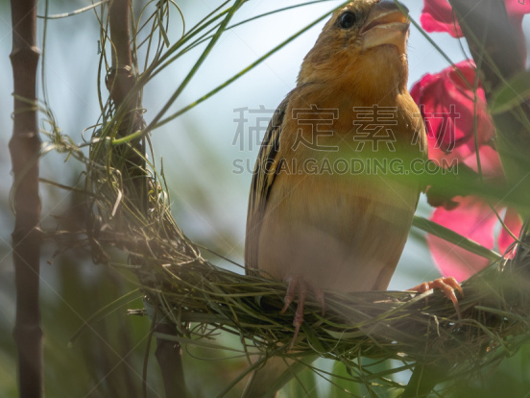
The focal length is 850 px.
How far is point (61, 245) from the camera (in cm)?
23.1
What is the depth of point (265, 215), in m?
0.34
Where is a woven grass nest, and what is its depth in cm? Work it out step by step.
Pixel: (263, 298)
Opposite edges: (86, 240), (524, 336)
Size in the image = sqrt((524 - 86)^2 + (336 - 240)^2) = 448 px
True size: about 14.5 cm
Depth = focal length * true size / size in the image = 850 * 14.5 / 448 = 27.5 cm
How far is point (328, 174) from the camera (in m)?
0.32
